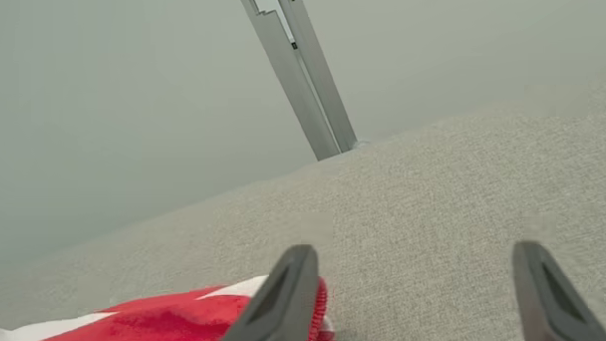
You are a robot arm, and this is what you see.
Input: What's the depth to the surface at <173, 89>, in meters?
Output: ~0.770 m
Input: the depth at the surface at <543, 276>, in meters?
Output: ~0.087 m
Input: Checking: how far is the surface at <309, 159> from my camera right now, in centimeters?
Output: ~80.3 cm
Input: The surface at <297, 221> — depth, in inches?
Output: ~14.4 in
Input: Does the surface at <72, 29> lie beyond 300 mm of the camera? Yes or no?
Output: yes
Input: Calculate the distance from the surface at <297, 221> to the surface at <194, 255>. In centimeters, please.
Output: ~8.2 cm
